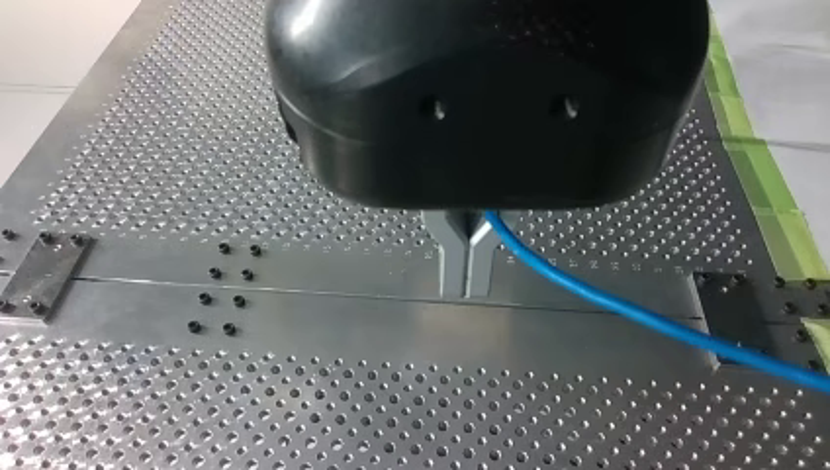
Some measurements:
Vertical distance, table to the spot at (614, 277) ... 0.000 metres
